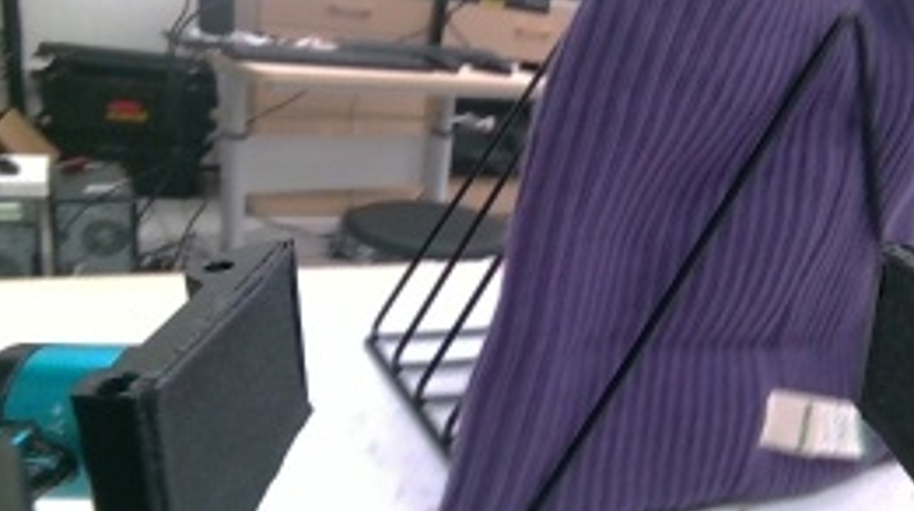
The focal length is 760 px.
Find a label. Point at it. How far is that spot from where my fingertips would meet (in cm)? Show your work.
Where the fingertips would meet: at (577, 289), depth ≈ 11.2 cm
Label: at (810, 428), depth ≈ 28.3 cm
Ahead = object depth - fingertip depth = 28.3 - 11.2 = 17.1 cm
Right of the fingertips ≈ 10.4 cm
Down from the fingertips ≈ 6.2 cm
Straight-line distance = √(ahead² + right² + down²) = √(17.1² + 10.4² + 6.2²) = 21.0 cm
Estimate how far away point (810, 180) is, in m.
0.256
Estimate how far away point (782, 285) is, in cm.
26.5
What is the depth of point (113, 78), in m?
2.478
